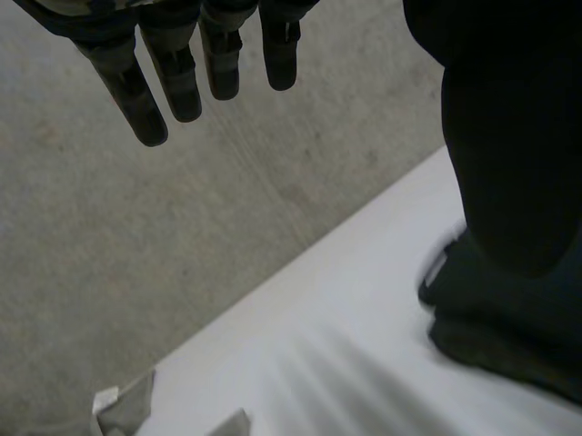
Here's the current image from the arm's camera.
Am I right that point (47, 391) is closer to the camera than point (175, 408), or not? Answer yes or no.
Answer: no
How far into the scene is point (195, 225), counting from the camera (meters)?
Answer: 0.623 m
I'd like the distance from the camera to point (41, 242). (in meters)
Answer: 0.554 m
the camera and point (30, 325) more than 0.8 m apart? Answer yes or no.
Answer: no
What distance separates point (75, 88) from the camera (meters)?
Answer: 0.559 m
